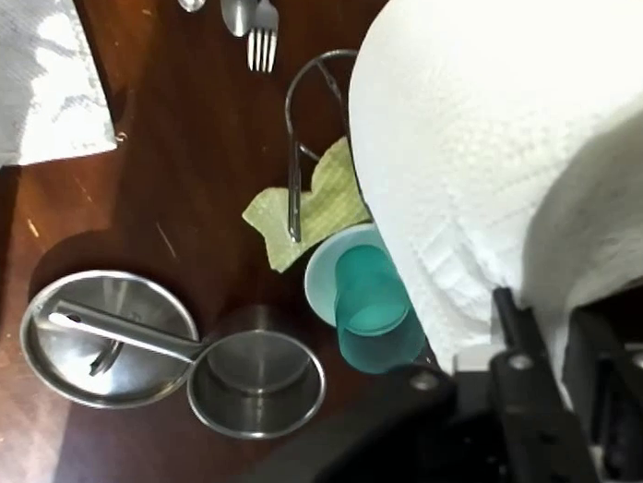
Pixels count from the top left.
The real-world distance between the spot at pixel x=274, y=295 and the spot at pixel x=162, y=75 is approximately 27.7 centimeters.
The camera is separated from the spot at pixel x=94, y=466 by 93.1 centimeters.
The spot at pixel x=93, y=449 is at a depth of 91.6 centimeters.
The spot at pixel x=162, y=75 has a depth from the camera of 70.5 centimeters.
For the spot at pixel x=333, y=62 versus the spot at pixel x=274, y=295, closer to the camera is the spot at pixel x=333, y=62.
